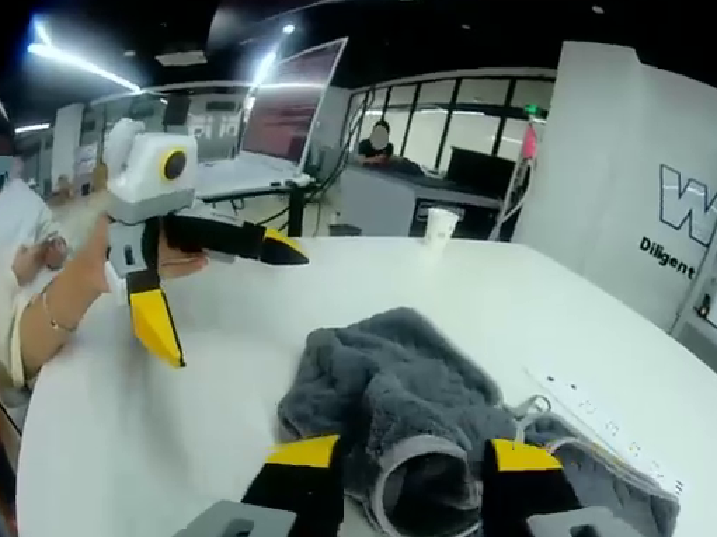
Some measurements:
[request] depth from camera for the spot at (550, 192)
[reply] 2.108 m
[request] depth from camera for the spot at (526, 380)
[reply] 0.281 m
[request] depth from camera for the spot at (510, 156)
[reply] 3.123 m
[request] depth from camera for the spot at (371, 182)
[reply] 2.514 m
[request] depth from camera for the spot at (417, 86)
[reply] 4.639 m
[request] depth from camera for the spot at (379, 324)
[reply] 0.304 m
